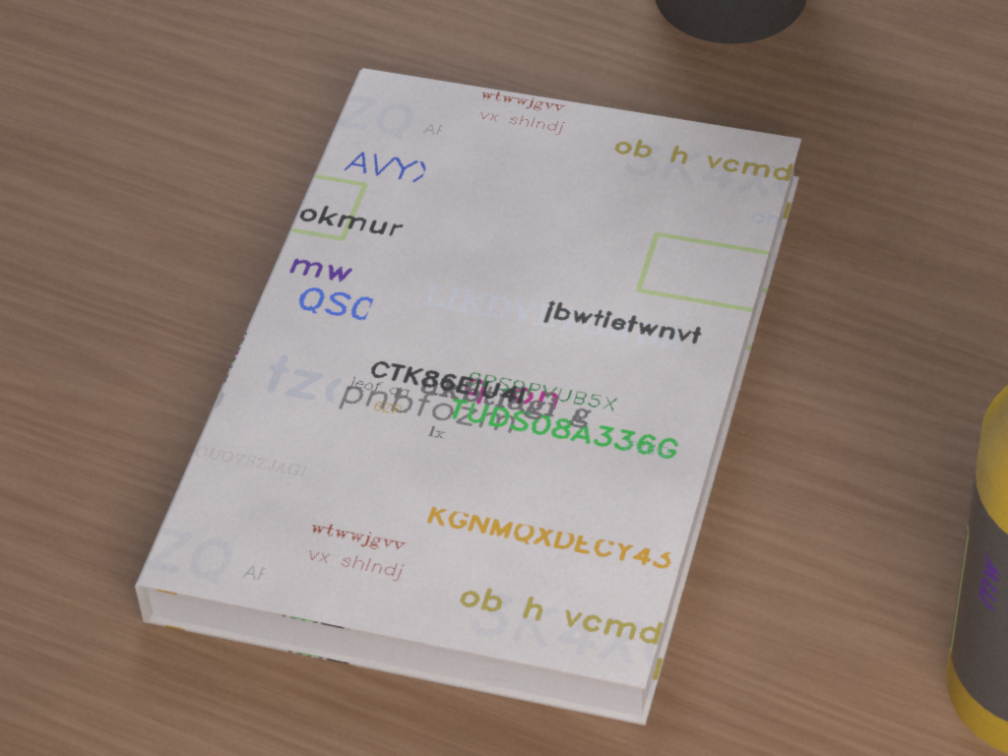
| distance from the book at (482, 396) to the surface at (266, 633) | 99 mm |
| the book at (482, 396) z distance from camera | 833 mm |
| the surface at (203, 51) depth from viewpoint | 964 mm |
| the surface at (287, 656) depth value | 798 mm |
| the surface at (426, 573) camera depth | 792 mm |
